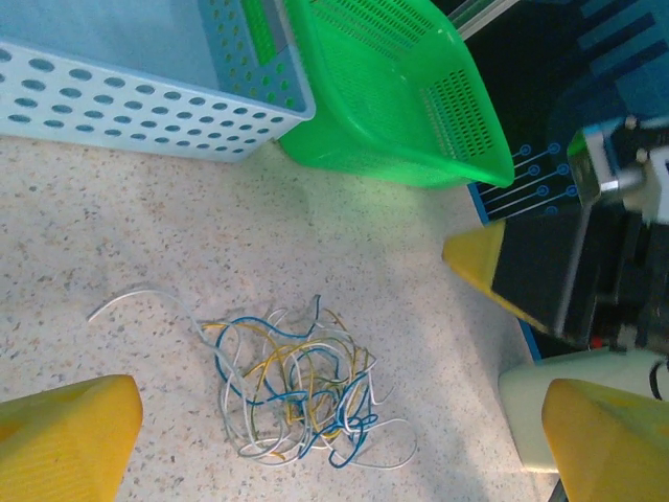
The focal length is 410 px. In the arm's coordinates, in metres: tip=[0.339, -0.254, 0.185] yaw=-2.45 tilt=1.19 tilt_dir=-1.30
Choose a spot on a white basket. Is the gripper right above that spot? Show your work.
White basket: pixel (61, 96)
Where the gripper would land: (92, 445)
Gap right in the image ≈ -0.075 m
Gap up in the image ≈ 0.144 m
Image right, in the arm's axes = (cos(yaw), sin(yaw)) = (cos(-2.45), sin(-2.45)) = (-0.770, -0.638)
Image up, in the arm's axes = (-sin(yaw), cos(yaw)) = (0.638, -0.770)
Move = gap right × image right + gap up × image up = -0.075 × (-0.770, -0.638) + 0.144 × (0.638, -0.770) = (0.150, -0.063) m
Goal = tip + move = (0.339, -0.254) + (0.150, -0.063) = (0.489, -0.317) m
Distance to move = √(0.150² + (-0.063)²) = 0.163 m
Lined up (within 0.02 m)? 0.163 ≥ 0.02, so no
